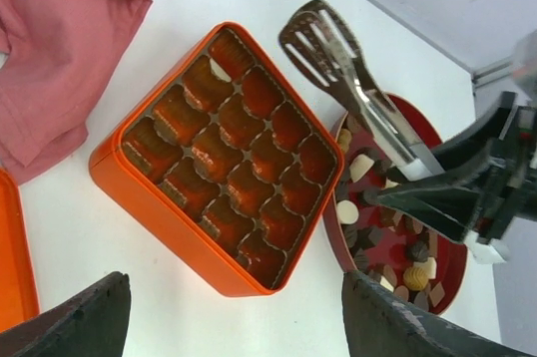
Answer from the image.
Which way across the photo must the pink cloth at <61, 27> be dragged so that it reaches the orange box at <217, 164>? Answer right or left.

right

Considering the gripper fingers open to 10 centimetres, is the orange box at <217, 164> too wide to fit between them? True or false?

true

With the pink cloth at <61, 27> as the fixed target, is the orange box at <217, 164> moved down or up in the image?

up

